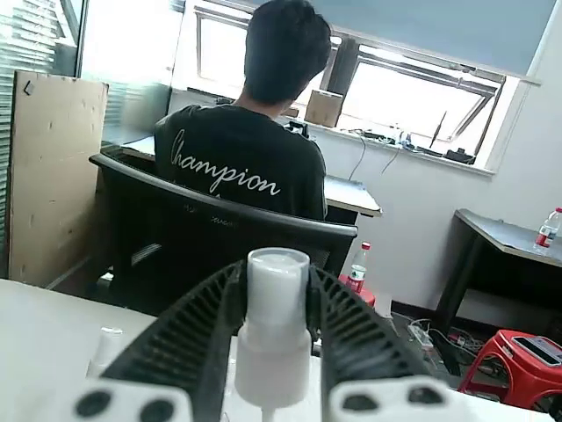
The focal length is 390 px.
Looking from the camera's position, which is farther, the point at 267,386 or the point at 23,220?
the point at 23,220

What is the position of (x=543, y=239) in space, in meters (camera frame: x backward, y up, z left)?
(-1.615, -0.115, -1.037)

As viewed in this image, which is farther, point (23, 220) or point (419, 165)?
point (419, 165)

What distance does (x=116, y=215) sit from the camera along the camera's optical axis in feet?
2.358

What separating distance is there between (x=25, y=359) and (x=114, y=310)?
5.22 inches

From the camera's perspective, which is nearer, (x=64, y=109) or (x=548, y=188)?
(x=64, y=109)

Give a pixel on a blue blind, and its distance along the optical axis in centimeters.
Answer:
(421, 22), 173.9 centimeters

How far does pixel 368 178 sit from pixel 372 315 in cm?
186.4

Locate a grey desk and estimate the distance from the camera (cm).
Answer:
(514, 237), 167.2 cm

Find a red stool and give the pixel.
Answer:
(519, 355)

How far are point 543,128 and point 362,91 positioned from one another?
84.6 cm

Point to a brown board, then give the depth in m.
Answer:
[54,175], 1.115 m

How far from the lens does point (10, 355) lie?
45.1 centimetres

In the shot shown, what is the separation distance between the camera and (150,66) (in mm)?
1598

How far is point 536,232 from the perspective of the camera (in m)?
1.888

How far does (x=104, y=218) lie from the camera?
56.61 inches

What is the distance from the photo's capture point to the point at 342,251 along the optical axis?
2.149ft

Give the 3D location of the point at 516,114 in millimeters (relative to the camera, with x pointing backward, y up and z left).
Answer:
(-1789, 434, -1025)

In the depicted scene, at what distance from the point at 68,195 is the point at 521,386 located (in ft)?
5.160

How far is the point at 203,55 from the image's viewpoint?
1879 millimetres

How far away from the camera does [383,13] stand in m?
1.743
